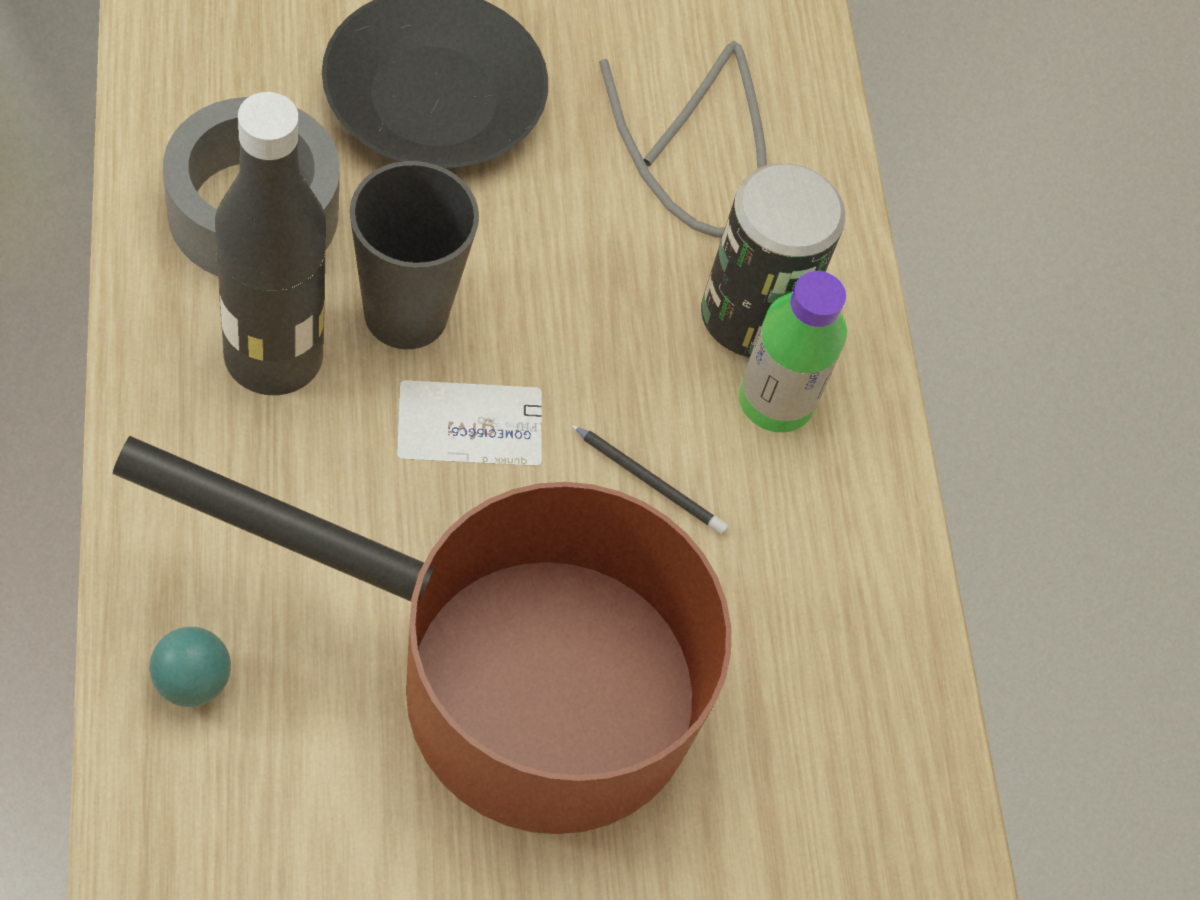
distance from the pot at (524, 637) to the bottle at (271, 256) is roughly 26 cm
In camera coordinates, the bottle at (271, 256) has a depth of 107 cm.
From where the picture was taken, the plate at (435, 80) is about 132 cm away.
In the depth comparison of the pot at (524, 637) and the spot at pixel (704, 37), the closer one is the pot at (524, 637).
